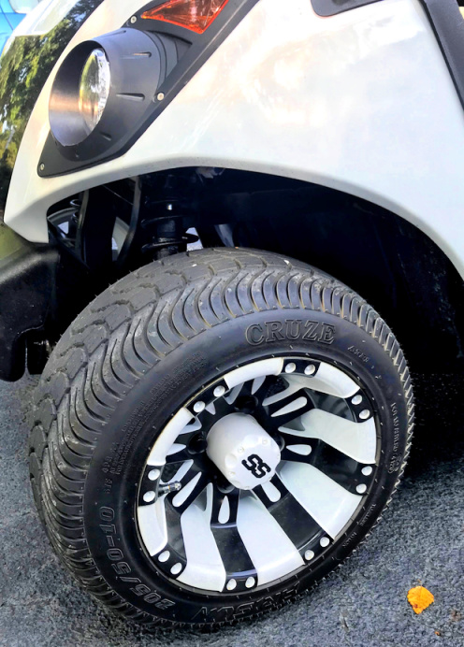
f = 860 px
Q1. Identify whichever of the black tire seen at (x=159, y=378) and the wheel rim lies farther from the camera. Use a full sentence.
A1. Of the black tire seen at (x=159, y=378) and the wheel rim, the one farther from the camera is the wheel rim.

Q2. Width of the center cap please. Give it in inches. Roughly is fine. Use a full sentence.
A2. To grasp the center cap, the gripper must open about 3 in.

Q3. Which is closer to where the photo was taken from, the center cap or the black headlight housing seen at (x=123, y=93)? Use a full sentence.
A3. Comparing how far the center cap and the black headlight housing seen at (x=123, y=93) are from the camera, the nearer is the black headlight housing.

Q4. Sanity check: how long is the round headlight lens really? Give it in inches. Roughly is fine. Use a full sentence.
A4. At full length, the round headlight lens measures close to 3 in.

